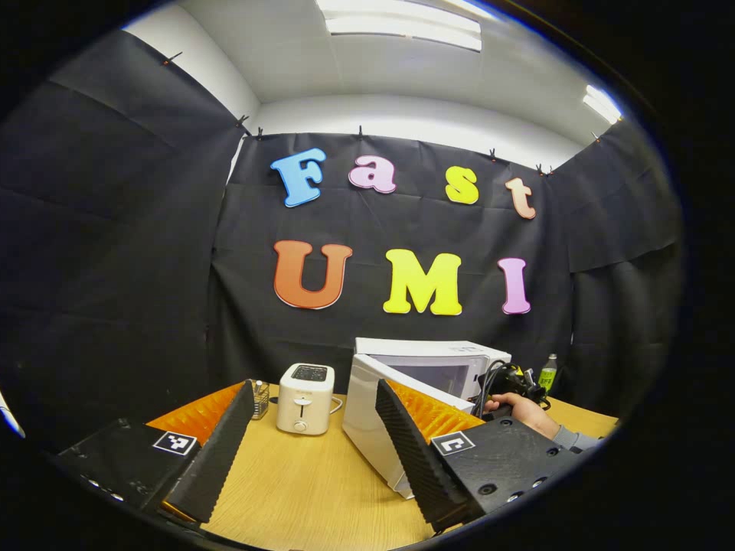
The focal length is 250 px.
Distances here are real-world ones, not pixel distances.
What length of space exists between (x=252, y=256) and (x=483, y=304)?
0.962m

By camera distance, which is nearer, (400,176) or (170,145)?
(170,145)

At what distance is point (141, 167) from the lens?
0.436 meters

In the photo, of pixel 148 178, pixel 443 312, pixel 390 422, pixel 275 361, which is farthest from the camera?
pixel 443 312

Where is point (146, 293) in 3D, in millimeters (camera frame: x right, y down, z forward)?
(-656, 60, 509)

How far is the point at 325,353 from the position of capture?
0.834 metres

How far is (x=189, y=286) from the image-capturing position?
0.693 m

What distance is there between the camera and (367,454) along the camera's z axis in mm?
344

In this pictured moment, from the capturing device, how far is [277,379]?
31.31 inches

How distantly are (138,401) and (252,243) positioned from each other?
0.808m

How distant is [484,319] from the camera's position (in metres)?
0.920

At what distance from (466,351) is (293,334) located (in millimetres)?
589

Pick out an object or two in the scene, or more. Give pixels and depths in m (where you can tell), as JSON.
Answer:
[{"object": "microwave", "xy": [429, 367]}, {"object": "table", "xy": [302, 490]}, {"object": "open door", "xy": [375, 428], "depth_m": 0.349}]

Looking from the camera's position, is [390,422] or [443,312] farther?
[443,312]

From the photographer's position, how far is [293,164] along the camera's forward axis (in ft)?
3.251

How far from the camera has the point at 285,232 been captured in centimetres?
92.3

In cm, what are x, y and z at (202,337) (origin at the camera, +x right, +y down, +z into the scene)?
(-60.8, 27.0, 73.4)

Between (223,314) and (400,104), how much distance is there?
1.915 meters
